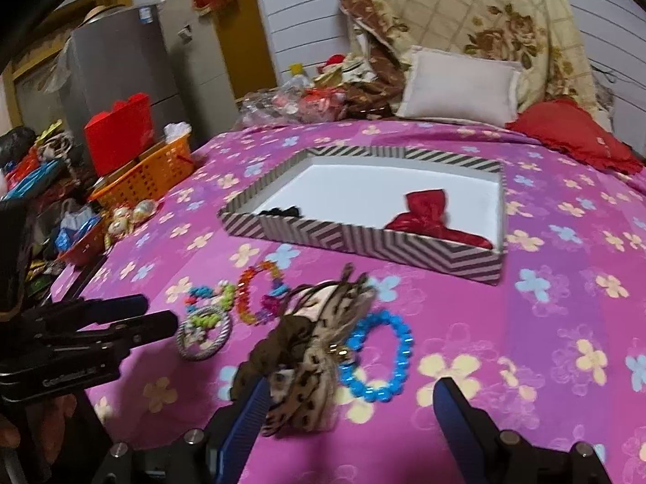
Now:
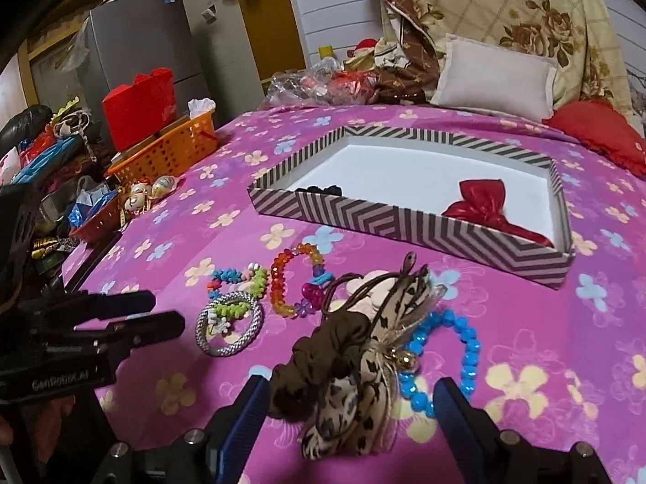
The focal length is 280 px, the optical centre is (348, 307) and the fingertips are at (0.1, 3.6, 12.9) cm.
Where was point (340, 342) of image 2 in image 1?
[287, 340]
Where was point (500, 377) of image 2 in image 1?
[433, 365]
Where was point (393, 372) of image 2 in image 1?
[333, 365]
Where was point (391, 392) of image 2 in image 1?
[332, 380]
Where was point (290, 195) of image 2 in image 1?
[253, 218]
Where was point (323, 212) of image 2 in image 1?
[282, 232]
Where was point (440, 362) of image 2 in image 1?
[378, 355]
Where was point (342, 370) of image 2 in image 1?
[288, 362]
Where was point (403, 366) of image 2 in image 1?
[341, 358]
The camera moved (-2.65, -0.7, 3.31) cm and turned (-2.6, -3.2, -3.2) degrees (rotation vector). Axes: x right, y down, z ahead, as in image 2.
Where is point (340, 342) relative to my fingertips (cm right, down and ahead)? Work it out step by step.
Same point in image 1: (287, 340)
Lens distortion: small
Without the rotation = (287, 340) rotated by (2.6, 3.2, 3.2) degrees = (302, 324)
Parallax in x = 302 - 340 = -38 px
Pixels from centre = 302 - 348 = -46 px
Depth = (focal length * move right - pixels from centre * move ahead) / parallax = (280 * (-2.65) - (-46) * 3.31) / (-38) = (-742 - (-152.26)) / (-38) = -589.74 / (-38) = 15.5 cm
Right of the camera = (x - centre x) * depth / focal length = (340 - 348) * 15.5 / 280 = -0.4 cm
Down from the camera = (y - centre y) * depth / focal length = (342 - 307) * 15.5 / 280 = 1.9 cm
Offset = (right, down, depth) - fingertips = (-0.4, 1.9, 15.5) - (0.1, 3.6, 12.9) = (-0.5, -1.7, 2.6) cm
Is that point where the fingertips would close? no
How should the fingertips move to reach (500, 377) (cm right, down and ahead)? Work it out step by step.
Same point in image 1: (433, 365)
Lens distortion: too large to triangulate
Estimated depth ≈ 14.8 cm
Right of the camera ≈ 9.2 cm
Down from the camera ≈ 4.3 cm
Offset = (right, down, depth) - fingertips = (9.2, 4.3, 14.8) - (0.1, 3.6, 12.9) = (9.1, 0.7, 1.9) cm
Is that point where the fingertips would close? no
